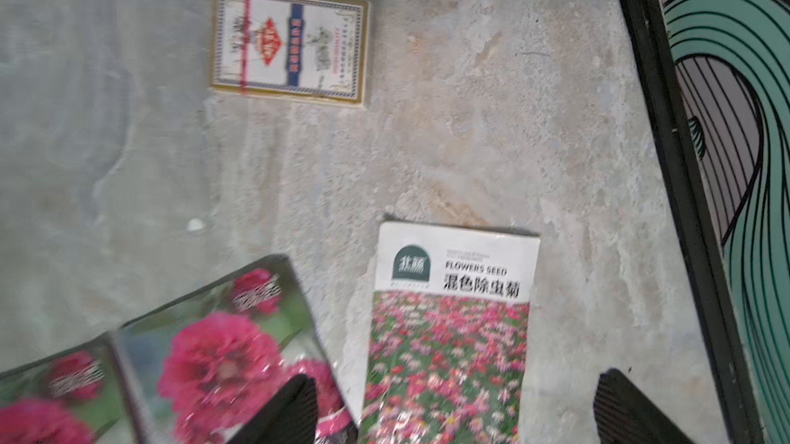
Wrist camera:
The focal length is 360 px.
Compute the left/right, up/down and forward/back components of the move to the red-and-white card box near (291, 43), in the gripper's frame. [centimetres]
left 9.5 cm, up 6.4 cm and forward 16.7 cm
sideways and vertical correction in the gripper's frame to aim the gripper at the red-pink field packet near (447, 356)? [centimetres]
right 0.1 cm and down 12.7 cm
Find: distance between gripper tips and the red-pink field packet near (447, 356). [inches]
around 6.8 in
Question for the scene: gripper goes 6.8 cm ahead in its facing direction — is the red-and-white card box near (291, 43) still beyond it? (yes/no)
yes
